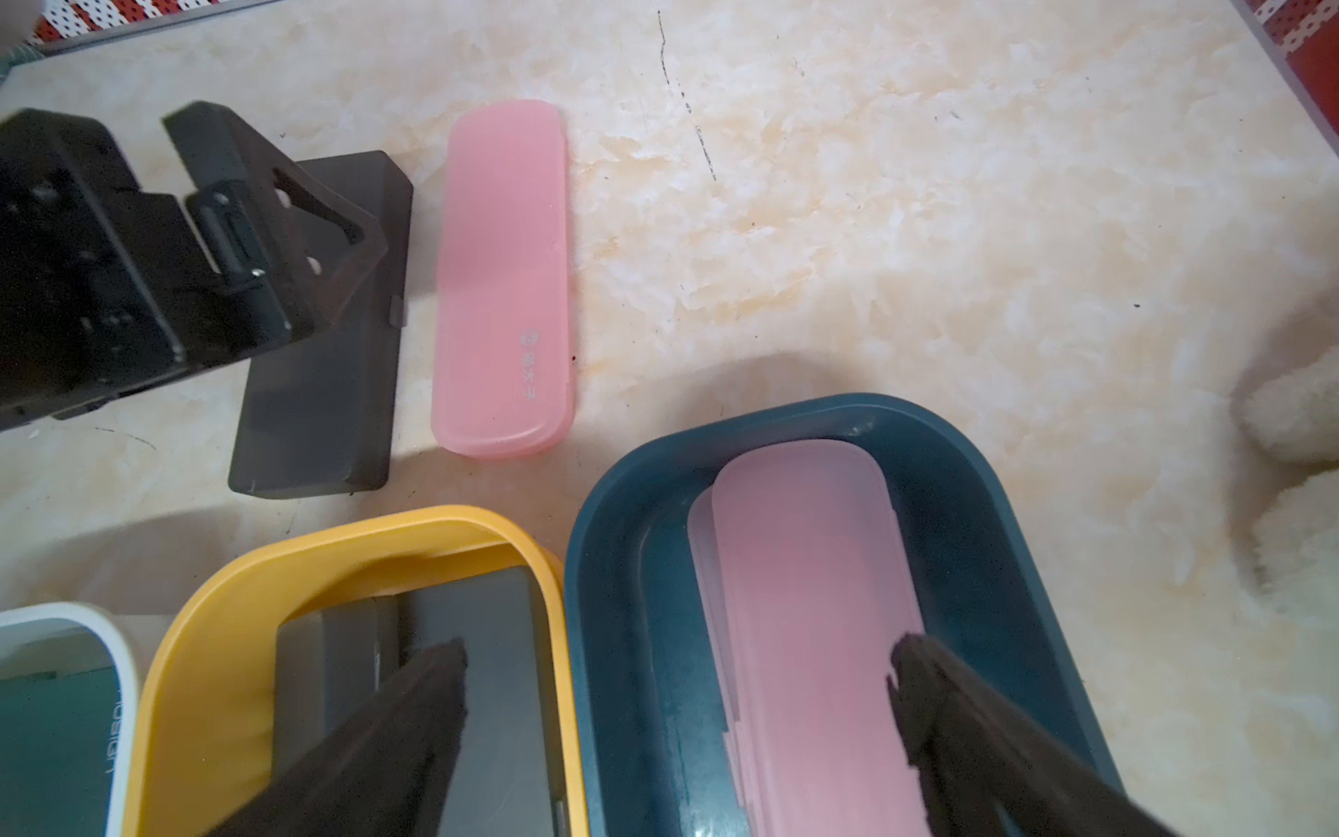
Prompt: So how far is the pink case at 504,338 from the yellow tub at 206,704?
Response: ~19.5 cm

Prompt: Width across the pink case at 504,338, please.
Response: ~8.1 cm

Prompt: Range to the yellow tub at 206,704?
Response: ~19.3 cm

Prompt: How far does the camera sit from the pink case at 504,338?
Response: ~26.9 cm

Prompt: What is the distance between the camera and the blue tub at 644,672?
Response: ~22.0 cm

